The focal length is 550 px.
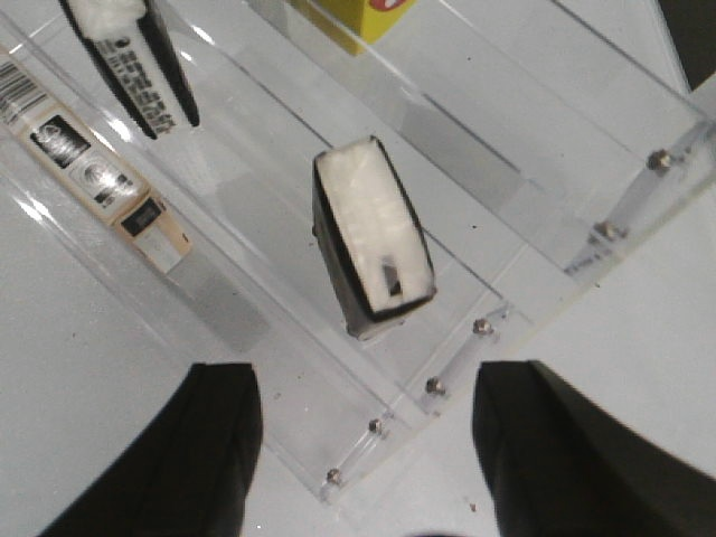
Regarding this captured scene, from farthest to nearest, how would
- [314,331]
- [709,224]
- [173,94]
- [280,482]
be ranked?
[709,224], [314,331], [280,482], [173,94]

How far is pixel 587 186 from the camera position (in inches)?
13.71

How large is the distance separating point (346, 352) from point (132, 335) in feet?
0.381

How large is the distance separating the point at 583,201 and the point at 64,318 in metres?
0.310

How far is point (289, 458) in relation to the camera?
289 millimetres

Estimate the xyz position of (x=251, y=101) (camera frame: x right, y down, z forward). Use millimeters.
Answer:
(-64, -96, 344)

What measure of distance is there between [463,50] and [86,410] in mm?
314

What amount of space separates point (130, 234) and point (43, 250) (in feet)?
0.331

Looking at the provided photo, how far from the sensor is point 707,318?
33.0 centimetres

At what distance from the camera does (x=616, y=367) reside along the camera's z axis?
1.038ft

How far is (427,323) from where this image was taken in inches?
12.37

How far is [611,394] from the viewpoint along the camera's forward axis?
0.312 meters

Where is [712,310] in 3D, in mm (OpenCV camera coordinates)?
(213, 33, 332)

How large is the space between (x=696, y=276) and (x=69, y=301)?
36.4 cm

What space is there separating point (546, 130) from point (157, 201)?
0.810 feet

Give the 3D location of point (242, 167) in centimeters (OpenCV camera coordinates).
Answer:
(-6.7, -5.3, 33.1)

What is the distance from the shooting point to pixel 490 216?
338 mm

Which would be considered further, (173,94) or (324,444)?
(324,444)

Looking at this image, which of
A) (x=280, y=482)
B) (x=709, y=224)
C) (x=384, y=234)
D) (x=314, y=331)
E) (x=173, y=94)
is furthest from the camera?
(x=709, y=224)

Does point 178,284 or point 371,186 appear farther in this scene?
point 178,284

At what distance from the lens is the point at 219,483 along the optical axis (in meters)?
0.081

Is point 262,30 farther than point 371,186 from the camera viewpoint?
Yes

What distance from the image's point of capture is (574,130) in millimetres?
360
